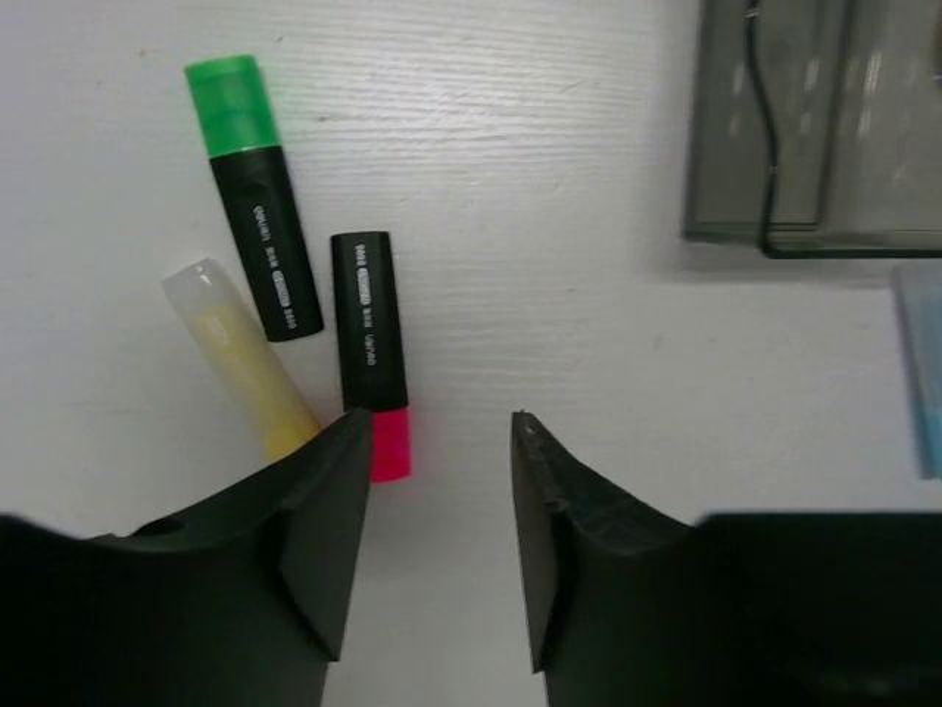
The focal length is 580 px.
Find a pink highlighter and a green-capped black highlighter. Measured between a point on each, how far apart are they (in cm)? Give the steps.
Pink highlighter: pixel (364, 279), depth ≈ 22.9 cm
Green-capped black highlighter: pixel (227, 87), depth ≈ 20.6 cm
Gap in the image plane ≈ 8.0 cm
Depth gap = 22.9 − 20.6 = 2.3 cm
Straight-line distance = √(gap in the image plane² + depth gap²) = √(8.0² + 2.3²) = 8.3 cm
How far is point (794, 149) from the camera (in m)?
0.251
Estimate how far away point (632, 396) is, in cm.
27.0
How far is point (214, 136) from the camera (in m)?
0.210
